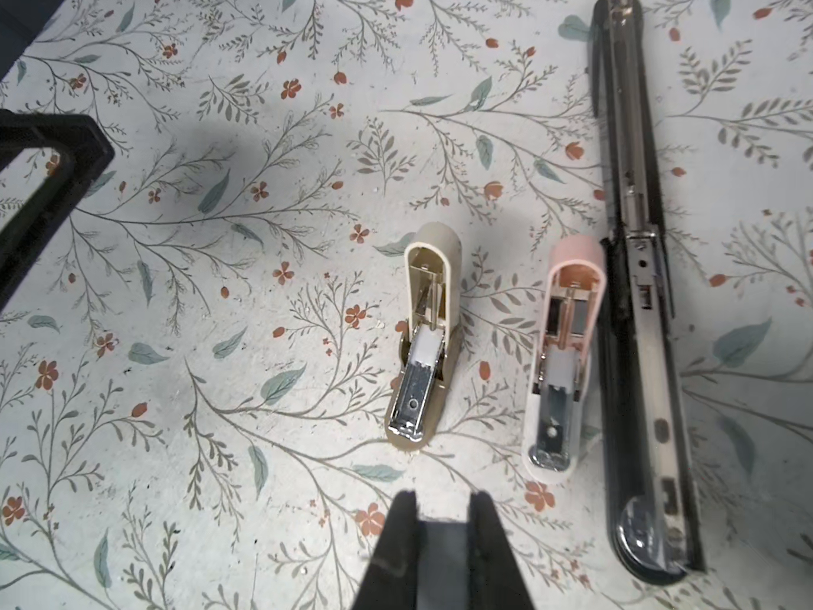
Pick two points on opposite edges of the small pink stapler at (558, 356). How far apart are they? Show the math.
True span ≈ 2.5 cm
Edge pixels: (534, 353), (590, 362)
Span in the image = √((590 - 534)² + (362 - 353)²) = 57 px
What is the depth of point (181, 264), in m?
0.274
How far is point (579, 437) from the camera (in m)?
0.191
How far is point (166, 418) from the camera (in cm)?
24.5
